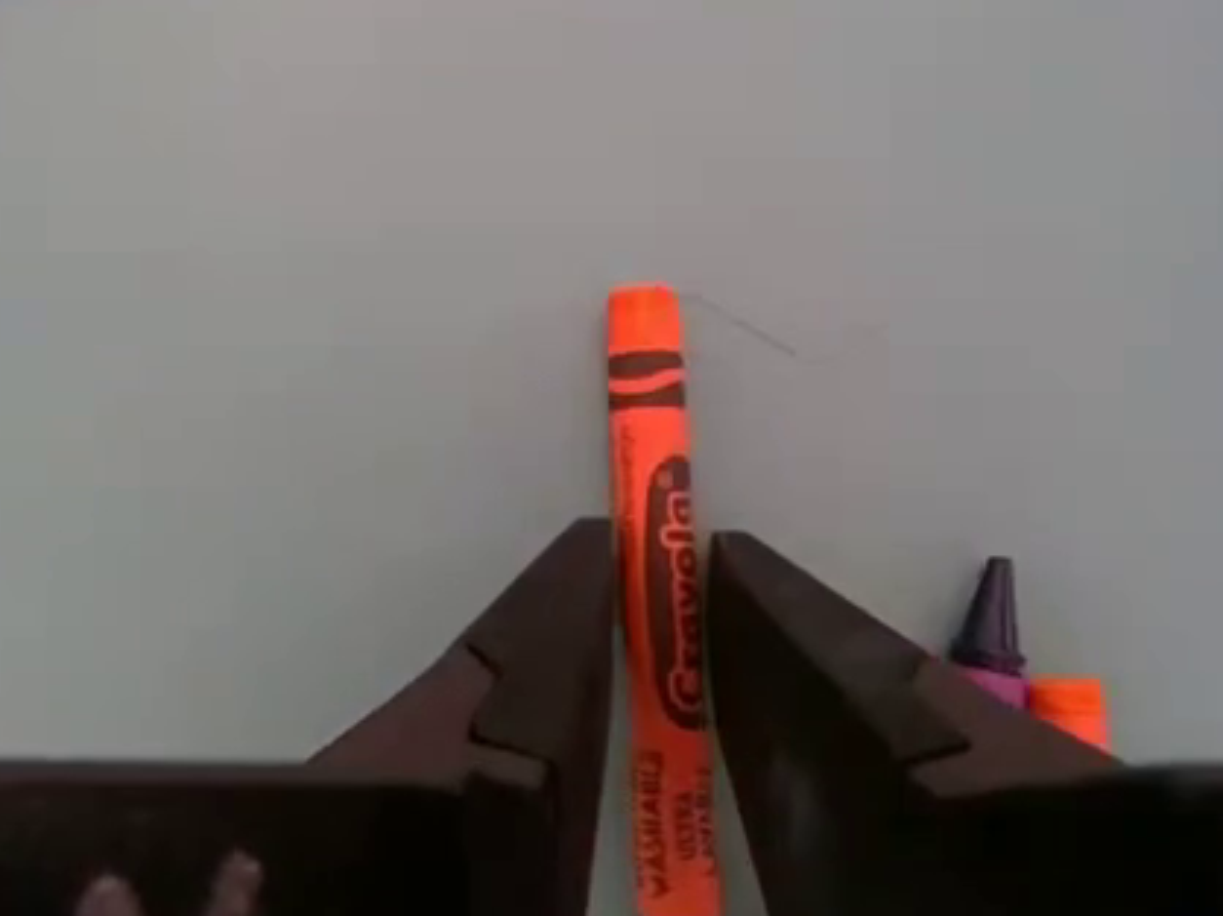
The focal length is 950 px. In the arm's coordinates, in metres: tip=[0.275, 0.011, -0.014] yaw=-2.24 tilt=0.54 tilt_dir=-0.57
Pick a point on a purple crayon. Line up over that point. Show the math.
Purple crayon: at (987, 654)
Where the gripper would land: (666, 570)
Gap right in the picture ≈ 0.034 m
Gap up in the picture ≈ -0.009 m
Picture right, in the arm's axes = (cos(yaw), sin(yaw)) = (cos(-2.24), sin(-2.24)) = (-0.620, -0.784)
Picture up, in the arm's axes = (-sin(yaw), cos(yaw)) = (0.784, -0.620)
Move = gap right * picture right + gap up * picture up = 0.034 * (-0.620, -0.784) + (-0.009) * (0.784, -0.620) = (-0.028, -0.021) m
New position = tip + move = (0.275, 0.011) + (-0.028, -0.021) = (0.247, -0.010) m
Length of the move = sqrt((-0.028)^2 + (-0.021)^2) = 0.035 m
Lined up to begin with (within 0.02 m)? 0.035 >= 0.02, so no
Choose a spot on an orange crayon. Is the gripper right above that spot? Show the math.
Orange crayon: at (674, 856)
Where the gripper would land: (666, 570)
Gap right in the picture ≈ 0.000 m
Gap up in the picture ≈ -0.029 m
Picture right, in the arm's axes = (cos(yaw), sin(yaw)) = (cos(-2.24), sin(-2.24)) = (-0.620, -0.784)
Picture up, in the arm's axes = (-sin(yaw), cos(yaw)) = (0.784, -0.620)
Move = gap right * picture right + gap up * picture up = 0.000 * (-0.620, -0.784) + (-0.029) * (0.784, -0.620) = (-0.023, 0.018) m
New position = tip + move = (0.275, 0.011) + (-0.023, 0.018) = (0.252, 0.029) m
Length of the move = sqrt((-0.023)^2 + 0.018^2) = 0.029 m
Lined up (within 0.02 m)? 0.029 >= 0.02, so no
